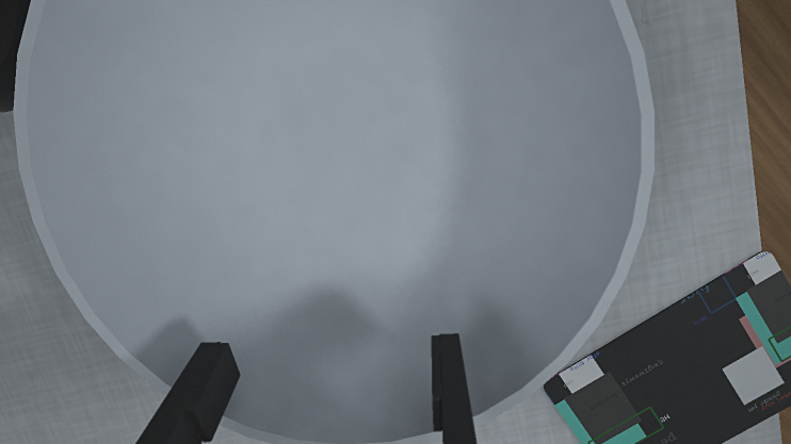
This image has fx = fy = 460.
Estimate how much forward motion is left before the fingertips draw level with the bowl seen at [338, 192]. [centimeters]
4.3
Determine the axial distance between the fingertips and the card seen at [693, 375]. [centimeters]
1.4
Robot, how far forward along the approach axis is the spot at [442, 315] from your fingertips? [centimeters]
1.9
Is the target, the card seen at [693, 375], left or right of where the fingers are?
right
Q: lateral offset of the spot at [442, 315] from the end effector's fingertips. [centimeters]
right 3.0
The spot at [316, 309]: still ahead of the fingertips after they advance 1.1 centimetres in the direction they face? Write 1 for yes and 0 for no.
1
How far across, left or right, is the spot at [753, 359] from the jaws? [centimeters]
right 13.4
